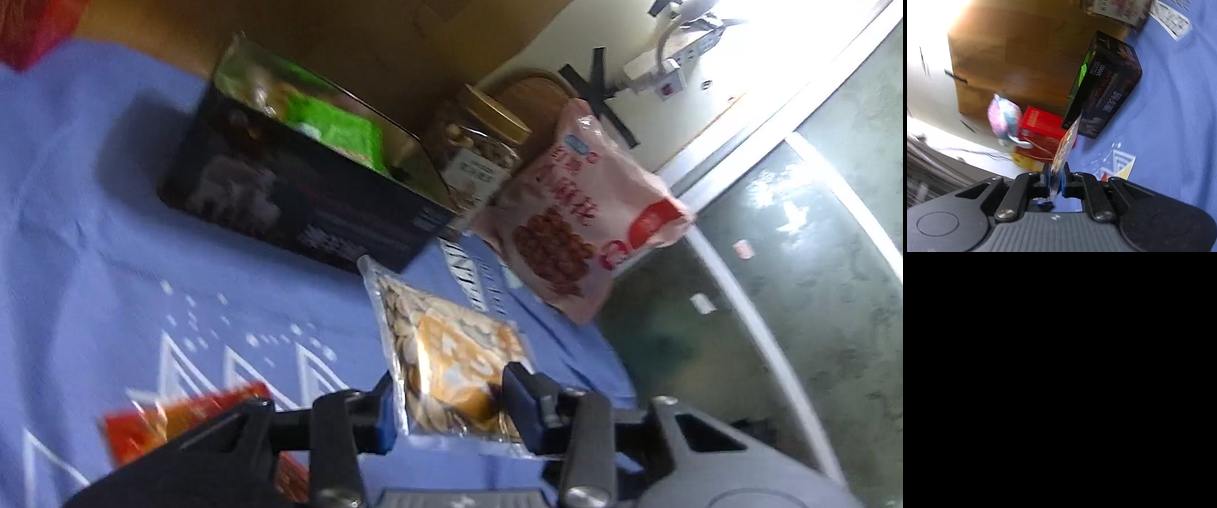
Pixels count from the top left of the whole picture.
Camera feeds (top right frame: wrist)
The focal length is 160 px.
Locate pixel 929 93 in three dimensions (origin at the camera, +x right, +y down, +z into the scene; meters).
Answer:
(-0.693, -0.173, 0.658)

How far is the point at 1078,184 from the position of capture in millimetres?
92

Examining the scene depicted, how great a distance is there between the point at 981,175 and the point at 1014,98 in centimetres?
65.0

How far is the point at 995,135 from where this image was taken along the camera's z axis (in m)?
0.853

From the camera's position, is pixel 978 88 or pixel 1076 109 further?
pixel 978 88

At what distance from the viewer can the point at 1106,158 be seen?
11.02 inches

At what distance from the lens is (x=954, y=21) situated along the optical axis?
1.216 ft

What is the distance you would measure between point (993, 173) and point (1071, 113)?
75.8 centimetres

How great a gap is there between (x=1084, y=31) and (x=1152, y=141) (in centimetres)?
35.2

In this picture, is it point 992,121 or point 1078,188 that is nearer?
point 1078,188

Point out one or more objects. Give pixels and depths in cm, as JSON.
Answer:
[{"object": "plush toy", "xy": [1004, 117], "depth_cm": 54.1}, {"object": "red gift bag", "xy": [1041, 126], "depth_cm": 56.3}]

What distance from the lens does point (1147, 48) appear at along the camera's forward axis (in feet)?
0.741

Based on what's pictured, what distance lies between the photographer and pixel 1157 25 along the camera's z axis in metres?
0.196

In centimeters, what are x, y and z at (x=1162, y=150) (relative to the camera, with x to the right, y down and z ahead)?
(10.3, 2.5, 14.7)

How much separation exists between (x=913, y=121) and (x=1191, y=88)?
4.509 ft

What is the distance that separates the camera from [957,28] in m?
0.392

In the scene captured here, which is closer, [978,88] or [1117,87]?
[1117,87]

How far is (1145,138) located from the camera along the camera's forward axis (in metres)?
0.185
